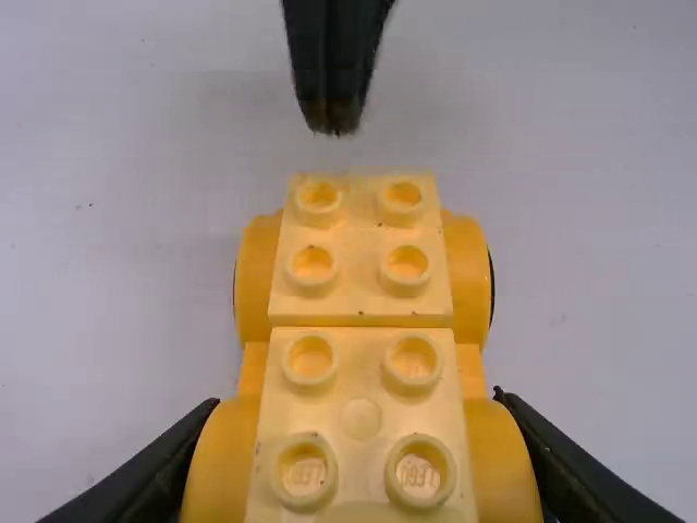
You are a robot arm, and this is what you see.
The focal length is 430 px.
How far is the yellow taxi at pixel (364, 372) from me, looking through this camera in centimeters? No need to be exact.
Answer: Estimated at 7 cm.
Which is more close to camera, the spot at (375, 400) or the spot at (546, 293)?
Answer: the spot at (375, 400)
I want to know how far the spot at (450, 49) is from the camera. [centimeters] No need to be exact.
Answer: 20 cm from the camera.
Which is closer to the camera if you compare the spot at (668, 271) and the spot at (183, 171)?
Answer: The spot at (668, 271) is nearer the lens.
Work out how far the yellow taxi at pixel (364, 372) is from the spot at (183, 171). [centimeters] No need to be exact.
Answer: About 12 cm.
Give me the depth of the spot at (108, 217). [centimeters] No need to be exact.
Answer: The spot at (108, 217) sits about 14 cm away.
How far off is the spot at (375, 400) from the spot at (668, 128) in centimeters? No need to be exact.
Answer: Best guess: 18 cm.
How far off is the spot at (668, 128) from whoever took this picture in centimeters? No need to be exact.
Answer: 17 cm.
